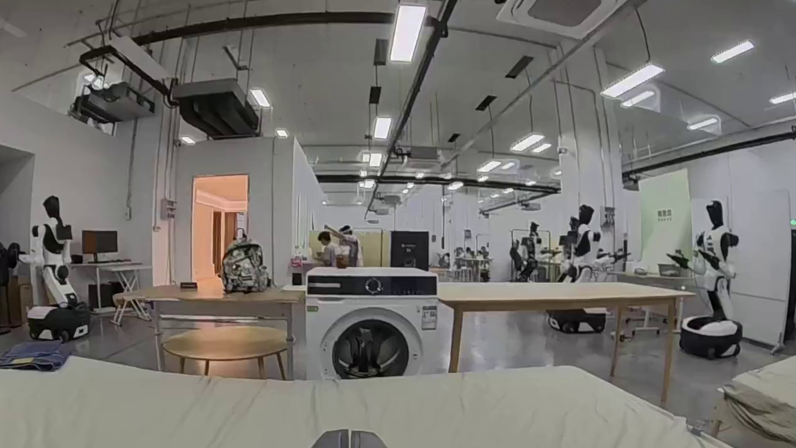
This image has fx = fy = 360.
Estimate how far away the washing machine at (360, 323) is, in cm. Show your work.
True size: about 57.8 cm
Edge pixels: (306, 323), (436, 323)
Size in the image = 436 - 306 = 130 px
Distance from the camera = focal length * true size / size in the image = 360 * 57.8 / 130 = 160.1 cm
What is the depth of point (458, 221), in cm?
789.4
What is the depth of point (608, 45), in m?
4.781
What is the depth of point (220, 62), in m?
6.708
